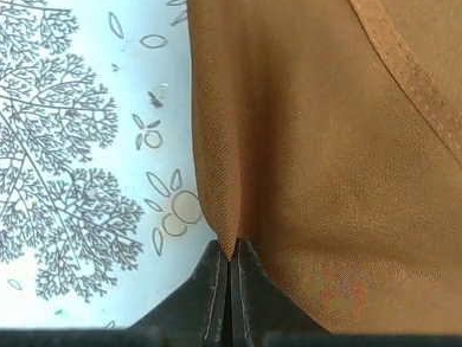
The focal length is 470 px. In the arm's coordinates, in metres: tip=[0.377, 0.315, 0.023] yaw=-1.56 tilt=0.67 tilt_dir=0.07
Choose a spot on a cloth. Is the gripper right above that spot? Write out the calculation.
Cloth: pixel (404, 66)
Going straight down, the gripper lands at: (231, 245)
Error right in the picture ≈ 0.053 m
Error up in the picture ≈ 0.057 m
Picture right, in the arm's axes = (cos(yaw), sin(yaw)) = (cos(-1.56), sin(-1.56)) = (0.011, -1.000)
Picture up, in the arm's axes = (-sin(yaw), cos(yaw)) = (1.000, 0.011)
Move = error right × picture right + error up × picture up = 0.053 × (0.011, -1.000) + 0.057 × (1.000, 0.011) = (0.058, -0.052) m
Goal = tip + move = (0.377, 0.315) + (0.058, -0.052) = (0.435, 0.263) m
Length of the move = √(0.058² + (-0.052)²) = 0.078 m
Lined up (within 0.02 m)? 0.078 ≥ 0.02, so no
